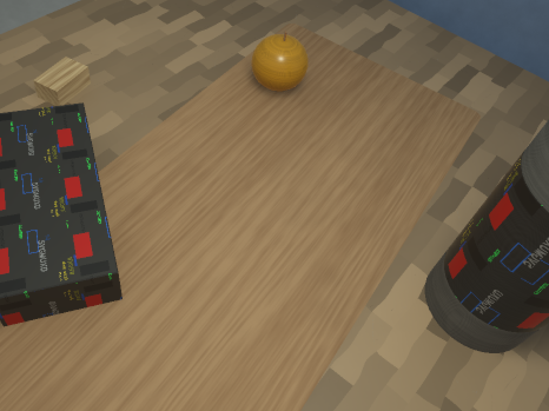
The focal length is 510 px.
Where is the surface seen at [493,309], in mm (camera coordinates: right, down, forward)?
(155, 74, 378)

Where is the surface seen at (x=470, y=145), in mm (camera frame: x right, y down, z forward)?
(212, -66, 573)

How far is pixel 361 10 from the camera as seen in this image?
713 millimetres

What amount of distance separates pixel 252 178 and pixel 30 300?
0.23 metres

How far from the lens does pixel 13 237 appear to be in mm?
364

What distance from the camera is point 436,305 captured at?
426 millimetres

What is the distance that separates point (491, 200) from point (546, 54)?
426mm

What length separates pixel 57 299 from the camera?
362mm

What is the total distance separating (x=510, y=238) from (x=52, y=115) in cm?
37.7

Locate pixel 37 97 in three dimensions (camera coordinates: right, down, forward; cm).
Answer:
(-24.7, -11.3, 51.6)

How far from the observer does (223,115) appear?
0.54 metres

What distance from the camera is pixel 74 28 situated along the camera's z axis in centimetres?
59.4

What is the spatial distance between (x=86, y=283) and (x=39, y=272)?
0.03 metres

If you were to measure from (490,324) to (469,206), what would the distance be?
157 millimetres

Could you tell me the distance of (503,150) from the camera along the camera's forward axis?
1.892 ft

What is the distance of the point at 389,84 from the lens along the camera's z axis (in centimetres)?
61.6

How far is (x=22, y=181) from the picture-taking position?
15.57 inches
